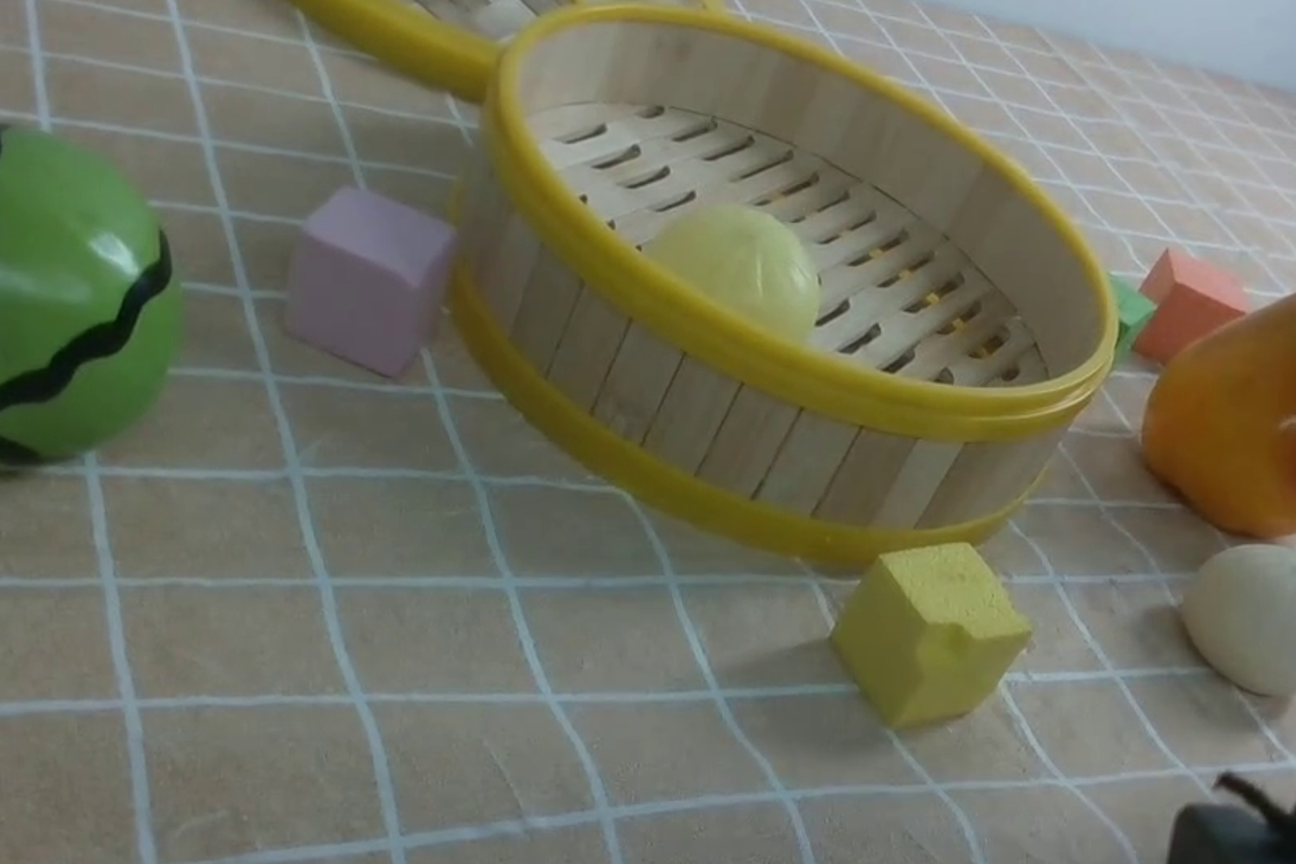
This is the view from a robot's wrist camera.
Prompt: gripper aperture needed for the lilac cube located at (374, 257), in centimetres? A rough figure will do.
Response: 4 centimetres

